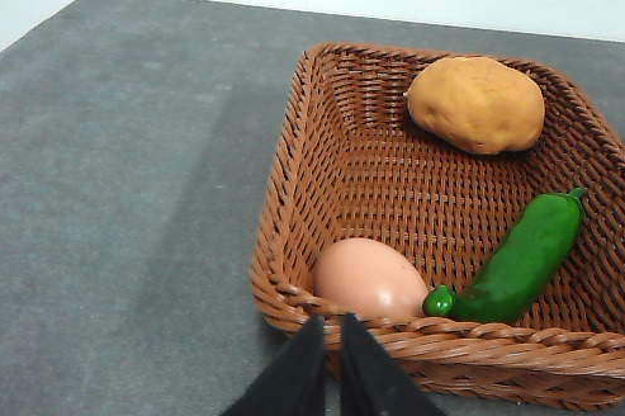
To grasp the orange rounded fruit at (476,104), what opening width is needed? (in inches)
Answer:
2.5 inches.
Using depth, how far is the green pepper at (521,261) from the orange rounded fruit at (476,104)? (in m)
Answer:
0.134 meters.
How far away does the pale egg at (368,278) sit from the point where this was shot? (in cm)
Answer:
24.9 centimeters.
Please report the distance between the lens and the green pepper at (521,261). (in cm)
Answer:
27.4 centimeters.
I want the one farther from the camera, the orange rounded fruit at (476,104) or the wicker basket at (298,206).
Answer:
The orange rounded fruit.
